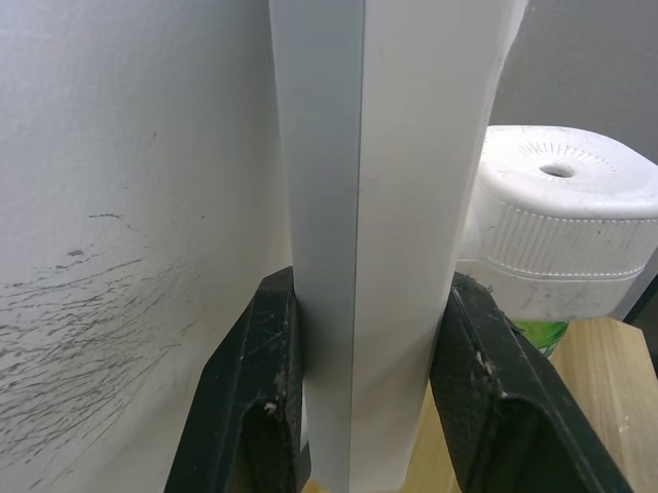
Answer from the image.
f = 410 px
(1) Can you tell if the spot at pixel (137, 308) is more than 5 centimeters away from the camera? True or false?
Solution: true
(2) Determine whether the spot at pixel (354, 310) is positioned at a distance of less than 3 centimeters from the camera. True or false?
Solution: false
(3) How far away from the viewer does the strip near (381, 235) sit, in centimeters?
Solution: I'd say 6.4 centimeters.
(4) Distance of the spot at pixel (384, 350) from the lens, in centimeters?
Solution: 7.6 centimeters or so.
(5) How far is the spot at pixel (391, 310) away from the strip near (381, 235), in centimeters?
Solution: Roughly 1.5 centimeters in a straight line.
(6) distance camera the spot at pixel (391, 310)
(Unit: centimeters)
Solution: It's 7.1 centimeters away.
